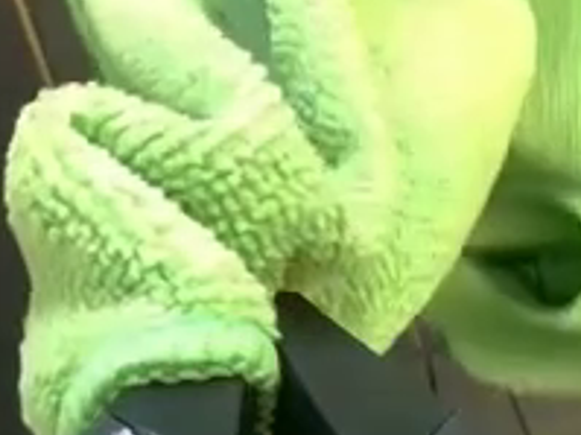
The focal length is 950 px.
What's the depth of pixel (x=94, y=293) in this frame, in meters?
0.092
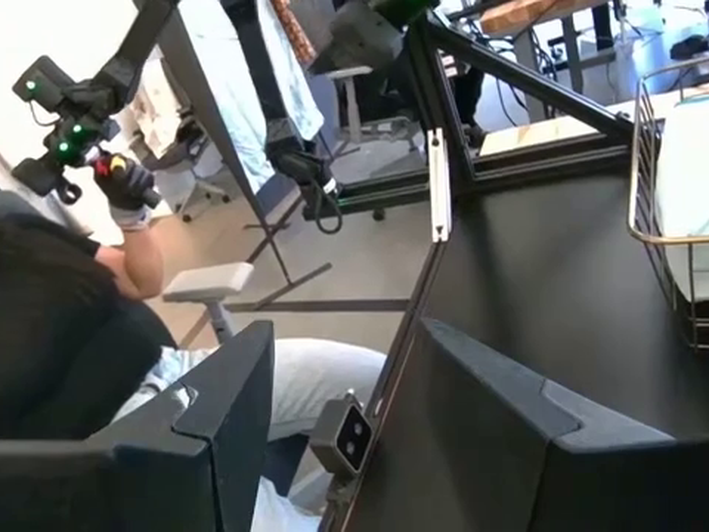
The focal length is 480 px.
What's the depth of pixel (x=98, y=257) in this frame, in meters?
0.893
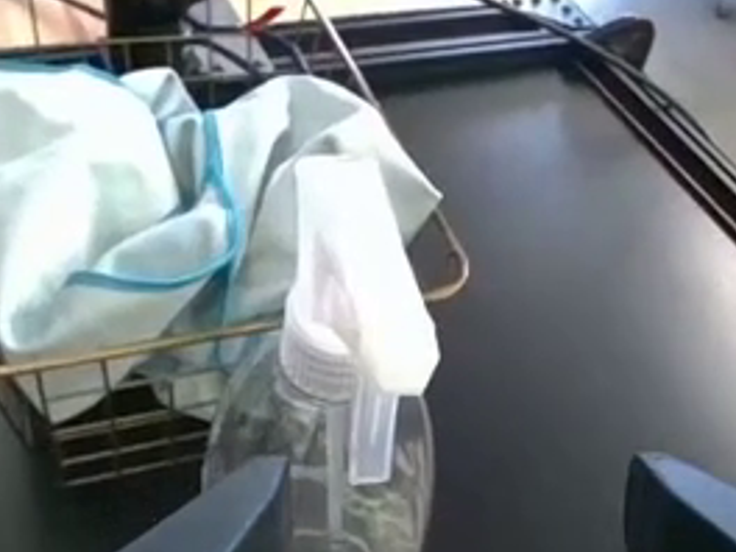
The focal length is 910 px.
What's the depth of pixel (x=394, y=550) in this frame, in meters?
0.309
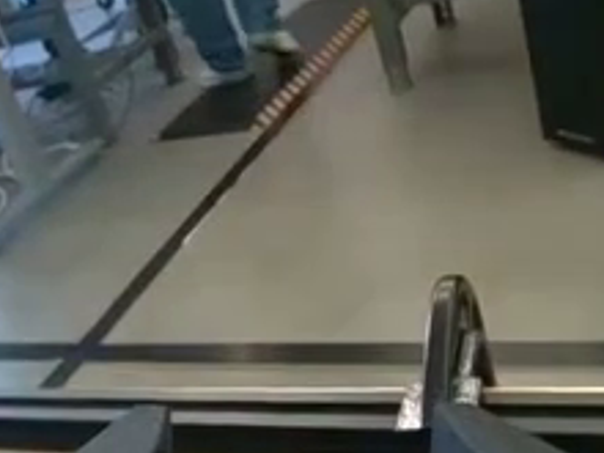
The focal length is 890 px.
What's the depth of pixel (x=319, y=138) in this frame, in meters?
2.915
